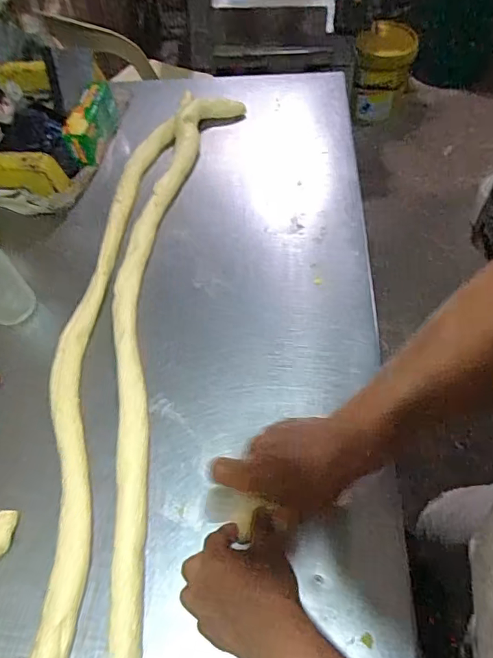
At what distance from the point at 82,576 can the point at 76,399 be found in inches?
7.61

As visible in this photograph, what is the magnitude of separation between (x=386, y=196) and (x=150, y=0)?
1353 mm

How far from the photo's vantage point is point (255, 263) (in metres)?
0.72

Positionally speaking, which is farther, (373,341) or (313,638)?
(373,341)

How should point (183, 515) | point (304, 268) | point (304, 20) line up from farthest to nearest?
1. point (304, 20)
2. point (304, 268)
3. point (183, 515)

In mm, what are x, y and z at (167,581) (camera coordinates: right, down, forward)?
(-80, 257, 480)

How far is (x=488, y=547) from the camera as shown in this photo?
339 mm

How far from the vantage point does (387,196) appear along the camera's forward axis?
2073 millimetres

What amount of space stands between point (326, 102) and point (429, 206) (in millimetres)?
1220

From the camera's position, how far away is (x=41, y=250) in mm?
751

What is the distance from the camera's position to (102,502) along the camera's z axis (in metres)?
0.53

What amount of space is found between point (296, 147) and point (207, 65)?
5.003 ft

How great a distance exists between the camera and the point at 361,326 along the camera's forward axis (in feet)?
2.12

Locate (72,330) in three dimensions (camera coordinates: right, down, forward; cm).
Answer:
(-23.4, 0.2, 63.5)

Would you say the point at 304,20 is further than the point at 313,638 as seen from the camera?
Yes

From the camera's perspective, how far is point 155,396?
0.60m

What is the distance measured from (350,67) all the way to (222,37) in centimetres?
55.1

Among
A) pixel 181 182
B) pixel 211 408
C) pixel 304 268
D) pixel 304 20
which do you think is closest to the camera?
pixel 211 408

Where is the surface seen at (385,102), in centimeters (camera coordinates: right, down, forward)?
(63.8, -103.9, 216.1)

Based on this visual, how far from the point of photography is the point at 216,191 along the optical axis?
823 mm

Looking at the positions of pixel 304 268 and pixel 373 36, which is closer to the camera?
pixel 304 268

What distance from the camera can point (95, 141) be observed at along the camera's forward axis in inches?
32.89

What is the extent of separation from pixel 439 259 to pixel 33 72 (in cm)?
167.3
